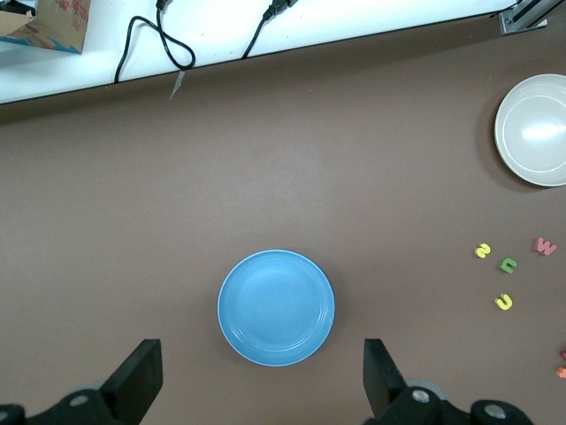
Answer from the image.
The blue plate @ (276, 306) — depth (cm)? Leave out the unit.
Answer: 59.8
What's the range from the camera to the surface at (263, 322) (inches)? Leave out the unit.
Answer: 23.5
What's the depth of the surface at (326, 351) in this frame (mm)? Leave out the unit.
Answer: 604
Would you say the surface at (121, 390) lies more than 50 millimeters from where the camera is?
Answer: yes
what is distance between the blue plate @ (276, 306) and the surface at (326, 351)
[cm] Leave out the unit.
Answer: 12.0
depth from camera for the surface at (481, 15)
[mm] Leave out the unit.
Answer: 620
